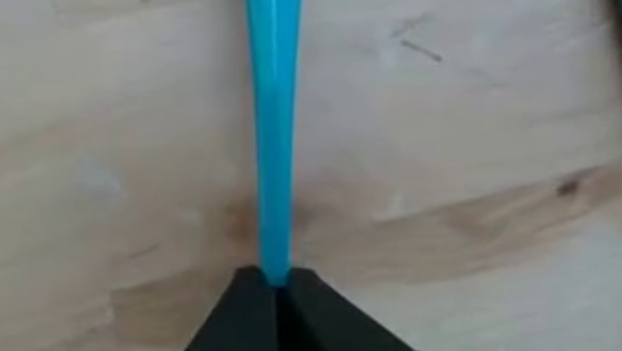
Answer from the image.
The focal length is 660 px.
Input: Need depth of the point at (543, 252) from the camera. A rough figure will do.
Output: Around 130 mm
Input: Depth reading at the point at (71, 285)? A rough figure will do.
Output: Around 116 mm
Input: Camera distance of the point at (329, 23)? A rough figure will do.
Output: Around 122 mm
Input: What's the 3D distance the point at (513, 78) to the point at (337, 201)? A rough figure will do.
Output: Around 41 mm
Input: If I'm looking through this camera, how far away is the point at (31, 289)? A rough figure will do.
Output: Around 116 mm
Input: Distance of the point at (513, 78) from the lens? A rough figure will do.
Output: Around 130 mm
